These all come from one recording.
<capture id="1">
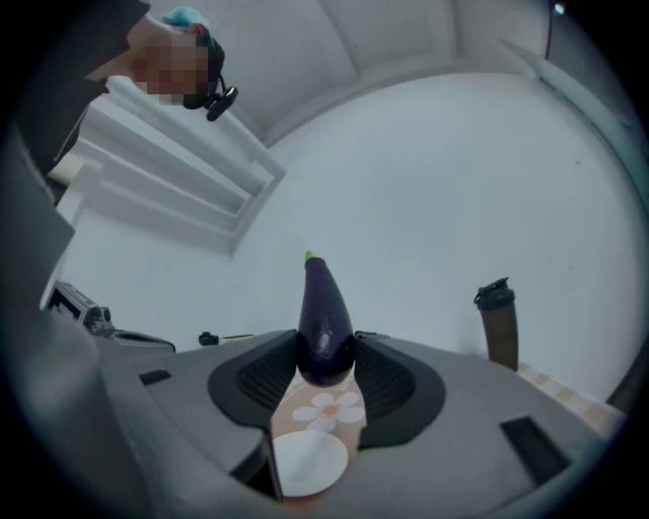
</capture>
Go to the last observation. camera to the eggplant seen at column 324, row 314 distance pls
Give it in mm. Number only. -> 109
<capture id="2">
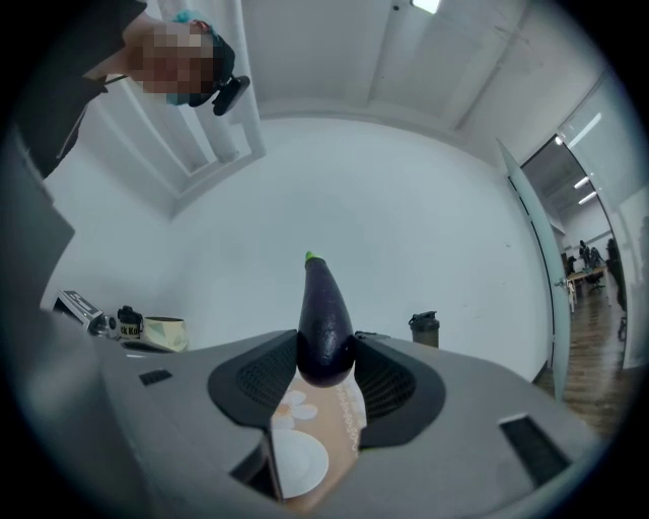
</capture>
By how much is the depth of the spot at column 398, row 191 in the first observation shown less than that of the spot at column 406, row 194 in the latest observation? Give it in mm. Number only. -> 202
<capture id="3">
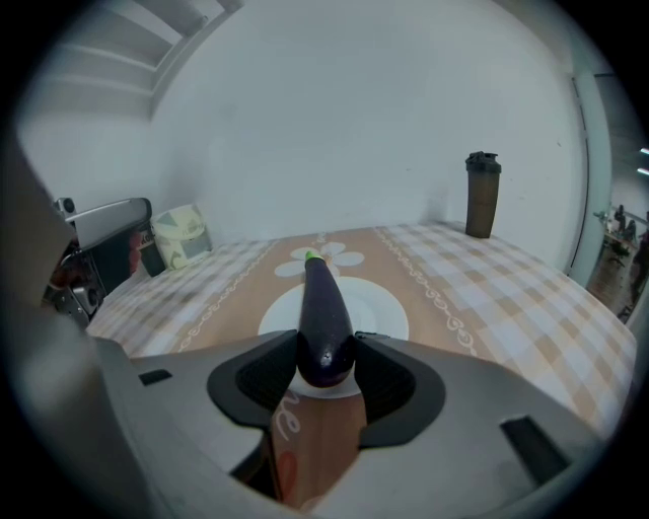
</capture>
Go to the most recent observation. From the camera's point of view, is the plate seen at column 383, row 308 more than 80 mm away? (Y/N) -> Y
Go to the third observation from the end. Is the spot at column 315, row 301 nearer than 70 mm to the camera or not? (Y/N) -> N
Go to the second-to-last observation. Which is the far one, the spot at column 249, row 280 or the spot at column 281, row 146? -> spot at column 281, row 146
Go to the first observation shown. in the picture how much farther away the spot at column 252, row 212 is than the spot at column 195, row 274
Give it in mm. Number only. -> 319
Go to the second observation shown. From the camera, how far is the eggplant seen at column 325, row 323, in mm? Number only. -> 109
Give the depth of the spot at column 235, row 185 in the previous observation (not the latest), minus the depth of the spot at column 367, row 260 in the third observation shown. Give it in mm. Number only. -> 448
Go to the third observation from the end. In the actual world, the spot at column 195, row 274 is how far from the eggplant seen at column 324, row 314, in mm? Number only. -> 1011
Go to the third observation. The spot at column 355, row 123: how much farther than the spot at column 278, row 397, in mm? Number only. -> 291
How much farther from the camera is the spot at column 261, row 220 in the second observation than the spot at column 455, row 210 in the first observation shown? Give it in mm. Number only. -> 211
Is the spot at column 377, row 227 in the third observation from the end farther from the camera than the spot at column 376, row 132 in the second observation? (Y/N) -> N
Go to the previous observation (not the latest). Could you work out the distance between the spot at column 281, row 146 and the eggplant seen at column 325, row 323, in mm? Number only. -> 1127
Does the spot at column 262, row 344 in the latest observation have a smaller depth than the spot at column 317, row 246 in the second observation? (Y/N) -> Y
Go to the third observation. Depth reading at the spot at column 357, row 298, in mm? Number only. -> 186
